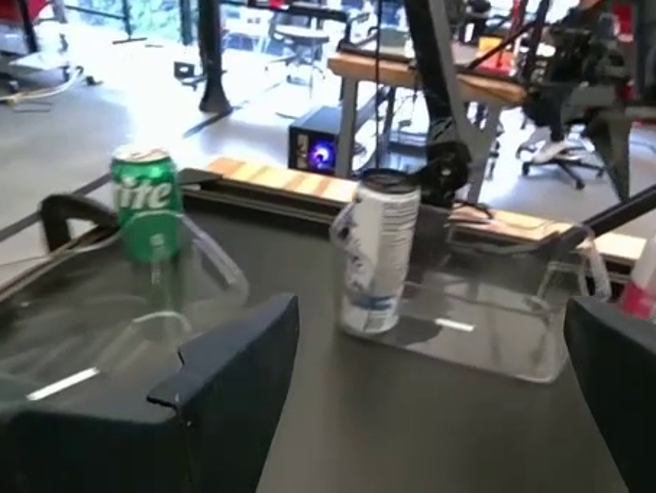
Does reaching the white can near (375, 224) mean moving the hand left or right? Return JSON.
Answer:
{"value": "left"}
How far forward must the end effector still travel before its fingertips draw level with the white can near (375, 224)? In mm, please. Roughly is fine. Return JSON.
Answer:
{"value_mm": 303}
